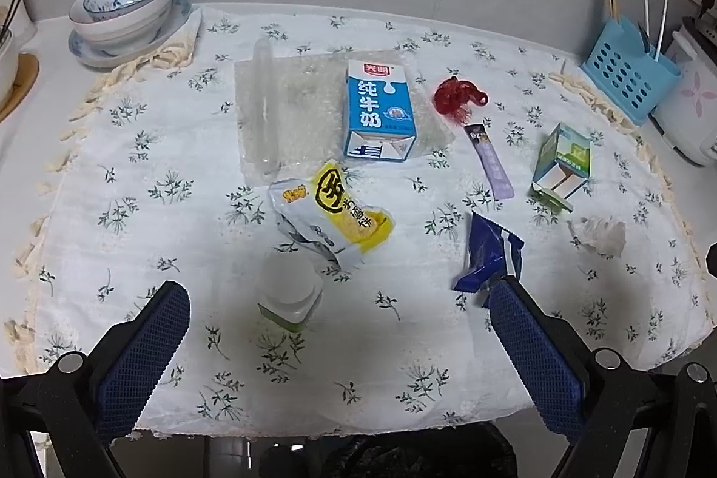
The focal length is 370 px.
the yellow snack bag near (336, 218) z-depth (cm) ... 33
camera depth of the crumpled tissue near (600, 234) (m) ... 0.34
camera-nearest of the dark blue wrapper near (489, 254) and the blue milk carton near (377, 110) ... dark blue wrapper
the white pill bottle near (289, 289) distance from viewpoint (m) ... 0.23
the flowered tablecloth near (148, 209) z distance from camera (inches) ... 13
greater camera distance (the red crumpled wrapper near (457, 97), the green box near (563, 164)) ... red crumpled wrapper
